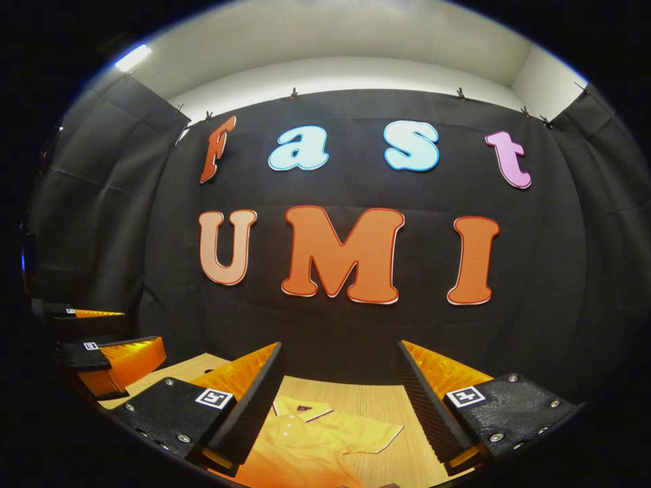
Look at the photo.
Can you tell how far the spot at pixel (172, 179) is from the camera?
74.0 cm
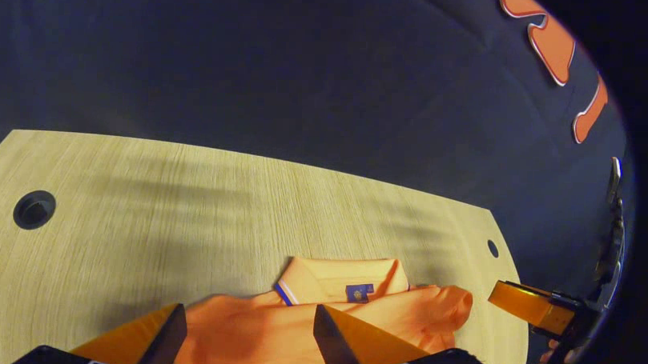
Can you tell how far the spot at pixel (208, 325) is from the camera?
16.3 cm
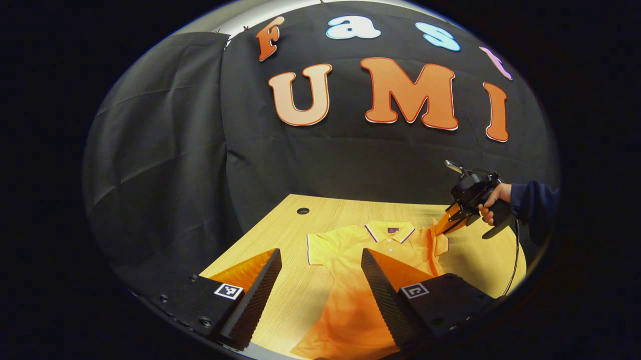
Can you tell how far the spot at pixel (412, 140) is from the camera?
51.9 cm
